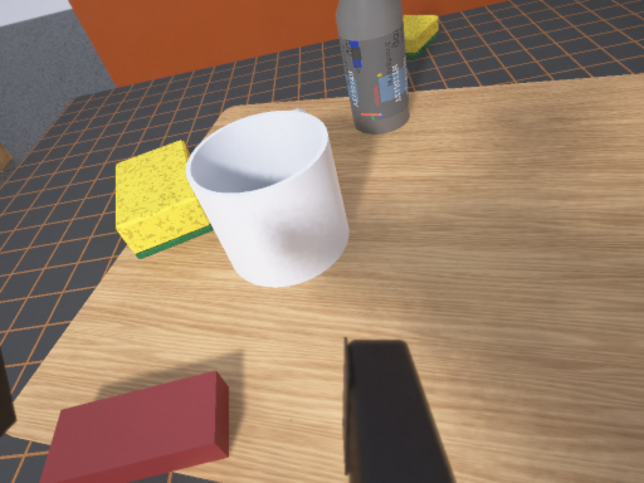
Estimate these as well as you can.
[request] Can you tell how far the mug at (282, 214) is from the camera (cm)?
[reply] 25.1 centimetres
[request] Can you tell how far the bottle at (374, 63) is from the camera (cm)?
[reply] 35.5 centimetres
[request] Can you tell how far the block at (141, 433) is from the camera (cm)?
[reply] 21.8 centimetres
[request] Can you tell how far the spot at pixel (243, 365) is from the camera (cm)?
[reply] 25.7 centimetres
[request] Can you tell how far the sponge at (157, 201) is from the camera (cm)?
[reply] 33.2 centimetres
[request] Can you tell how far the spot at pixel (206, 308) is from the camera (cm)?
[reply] 29.4 centimetres
